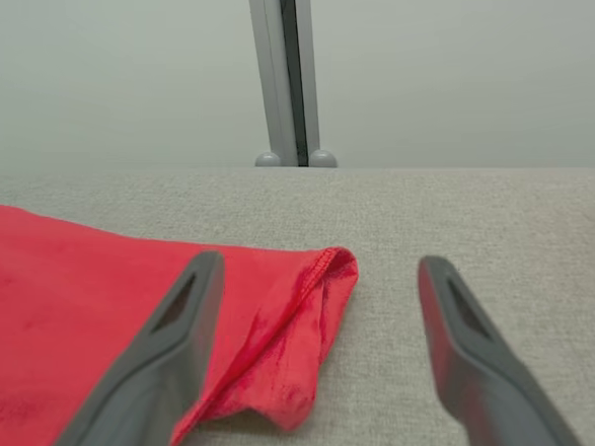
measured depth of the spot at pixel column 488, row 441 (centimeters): 7.0
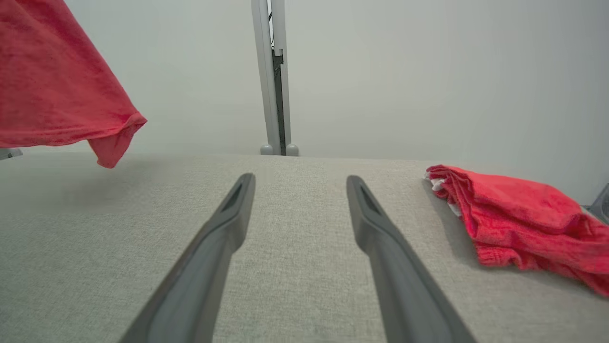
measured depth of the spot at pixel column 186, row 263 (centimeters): 6.4
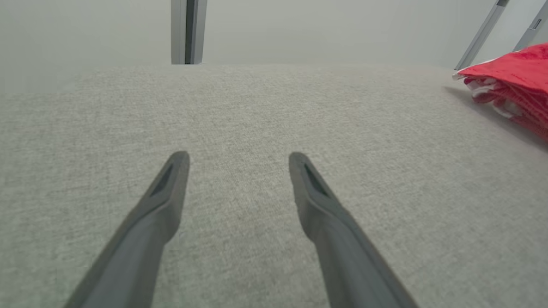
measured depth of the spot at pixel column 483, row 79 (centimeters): 30.8
